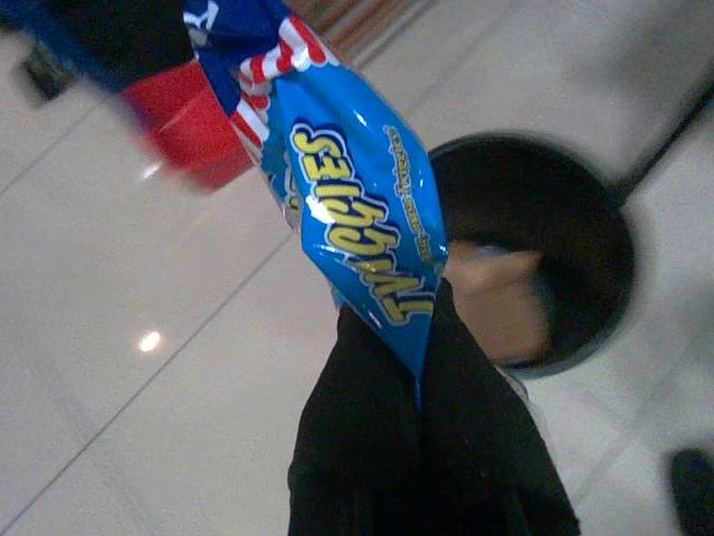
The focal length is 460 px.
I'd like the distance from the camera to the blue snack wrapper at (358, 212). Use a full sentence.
The blue snack wrapper at (358, 212) is at a depth of 3.0 inches.
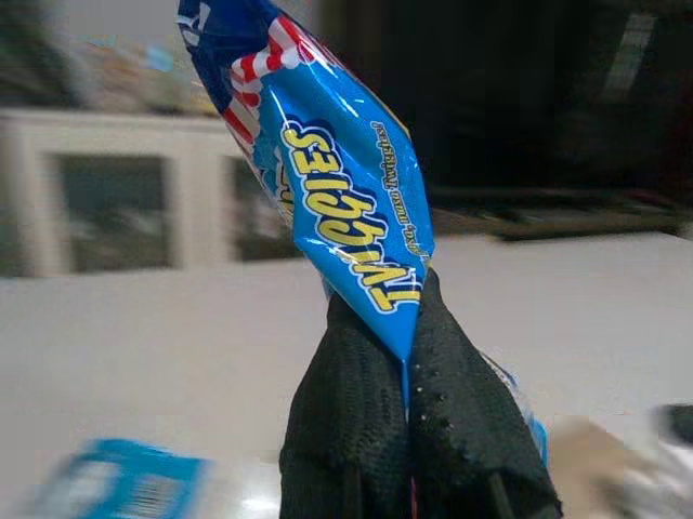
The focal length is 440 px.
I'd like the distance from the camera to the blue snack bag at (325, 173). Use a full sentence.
The blue snack bag at (325, 173) is at a depth of 3.5 inches.
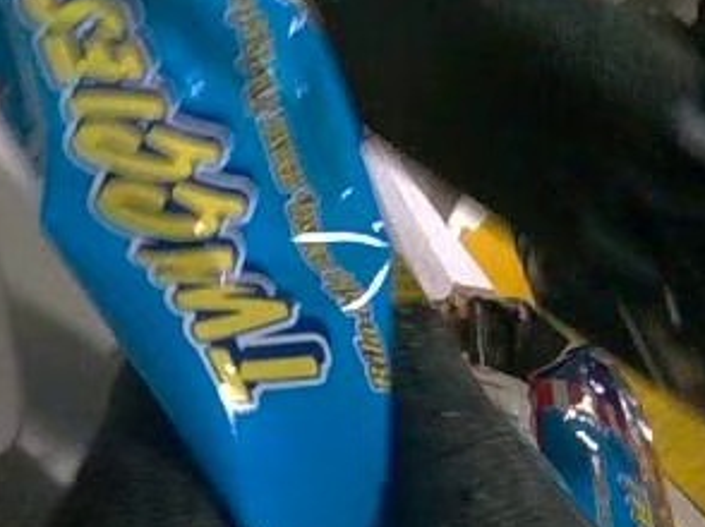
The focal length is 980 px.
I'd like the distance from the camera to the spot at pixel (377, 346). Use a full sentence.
The spot at pixel (377, 346) is at a depth of 2.8 inches.
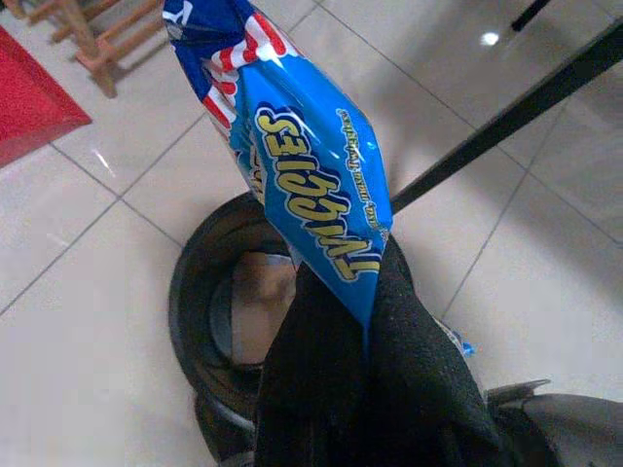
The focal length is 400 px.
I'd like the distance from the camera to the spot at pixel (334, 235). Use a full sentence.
The spot at pixel (334, 235) is at a depth of 2.7 inches.
